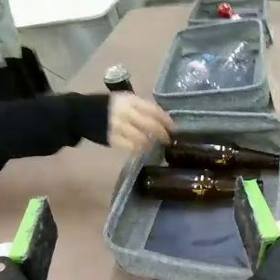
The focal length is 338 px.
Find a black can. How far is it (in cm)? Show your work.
Location: (117, 77)
Opposite edges: (103, 78), (129, 78)
Span in the image = 129 - 103 = 26 px
Real span ~ 5.1 cm
Depth = focal length * real span / span in the image = 338 * 5.1 / 26 = 66.3 cm
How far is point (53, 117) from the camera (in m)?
0.485
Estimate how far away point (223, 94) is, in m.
0.585
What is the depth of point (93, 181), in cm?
61.7
